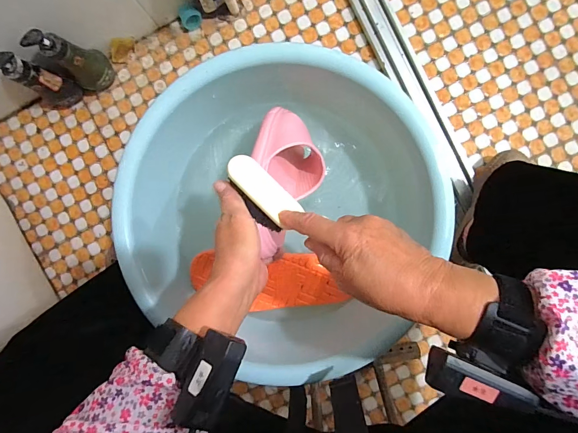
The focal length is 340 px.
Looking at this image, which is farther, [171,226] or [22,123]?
[22,123]

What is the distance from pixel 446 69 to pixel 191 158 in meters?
0.537

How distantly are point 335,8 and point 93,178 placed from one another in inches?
25.01

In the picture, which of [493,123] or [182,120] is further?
[493,123]

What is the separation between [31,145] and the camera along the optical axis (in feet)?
2.492

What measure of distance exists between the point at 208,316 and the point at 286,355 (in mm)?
226

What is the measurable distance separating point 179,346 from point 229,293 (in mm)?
59

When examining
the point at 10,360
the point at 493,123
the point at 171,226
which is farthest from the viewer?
the point at 493,123

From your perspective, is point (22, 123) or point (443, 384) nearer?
point (443, 384)

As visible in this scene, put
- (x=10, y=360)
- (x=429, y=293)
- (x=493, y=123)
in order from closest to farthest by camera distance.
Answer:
1. (x=429, y=293)
2. (x=10, y=360)
3. (x=493, y=123)

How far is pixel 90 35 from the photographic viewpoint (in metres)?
0.657

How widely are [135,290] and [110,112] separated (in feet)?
1.532

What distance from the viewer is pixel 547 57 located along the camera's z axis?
670 mm

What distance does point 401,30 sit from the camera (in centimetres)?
66.5

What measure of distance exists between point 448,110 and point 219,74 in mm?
478

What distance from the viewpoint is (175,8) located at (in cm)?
67.9

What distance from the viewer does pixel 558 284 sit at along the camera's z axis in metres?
0.218

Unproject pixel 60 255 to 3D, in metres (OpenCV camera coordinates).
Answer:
(-0.525, 0.090, 0.780)

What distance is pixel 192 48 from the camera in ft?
2.345

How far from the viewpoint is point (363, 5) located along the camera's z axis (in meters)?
0.666

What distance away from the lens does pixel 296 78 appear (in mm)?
496

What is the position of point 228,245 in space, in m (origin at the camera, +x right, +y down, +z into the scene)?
(-0.057, 0.028, 0.323)

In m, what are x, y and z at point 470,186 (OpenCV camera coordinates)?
(0.357, -0.059, 0.667)
